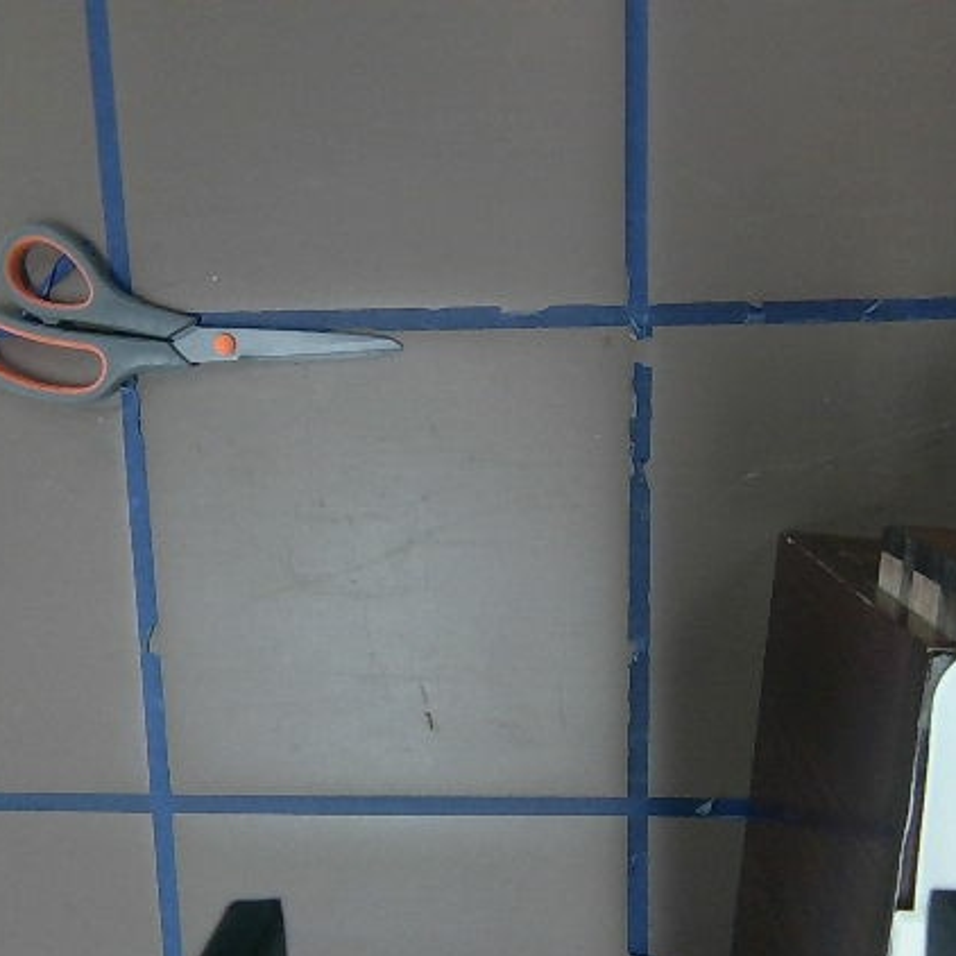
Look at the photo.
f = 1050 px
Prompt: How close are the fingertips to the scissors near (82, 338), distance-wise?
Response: around 419 millimeters

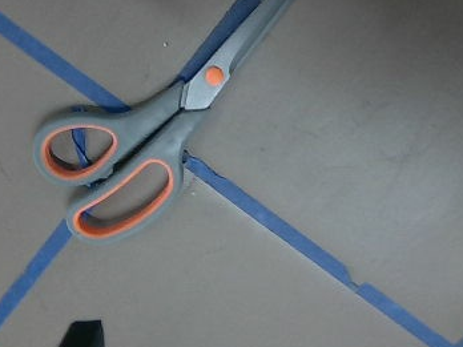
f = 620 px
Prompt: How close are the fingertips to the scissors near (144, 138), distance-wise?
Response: around 156 millimeters

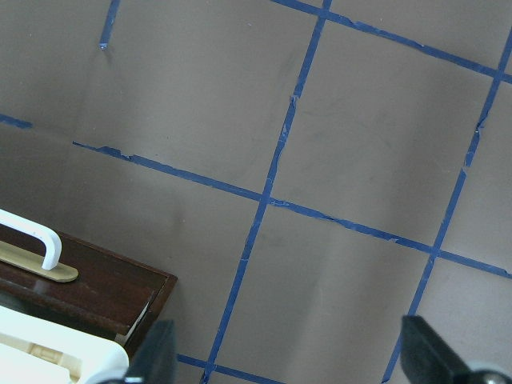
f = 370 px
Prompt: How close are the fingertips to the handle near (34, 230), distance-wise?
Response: around 251 millimeters

